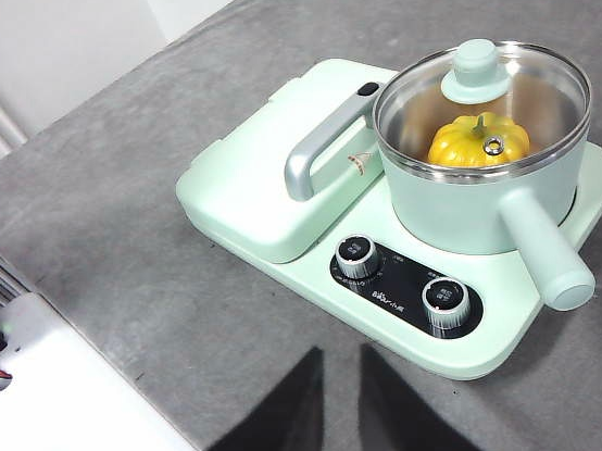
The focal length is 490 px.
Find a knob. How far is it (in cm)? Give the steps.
Pixel: (444, 295)
Endpoints: (442, 277), (449, 328)
Apparent size = √((449 - 442)² + (328 - 277)²) = 51 px
True size ≈ 3.8 cm
Distance from the camera = focal length · true size / apparent size = 490 · 3.8 / 51 = 36.5 cm
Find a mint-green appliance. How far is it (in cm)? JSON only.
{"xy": [292, 192], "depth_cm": 42.2}
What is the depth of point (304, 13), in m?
0.873
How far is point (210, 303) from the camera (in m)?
0.494
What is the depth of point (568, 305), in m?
0.294
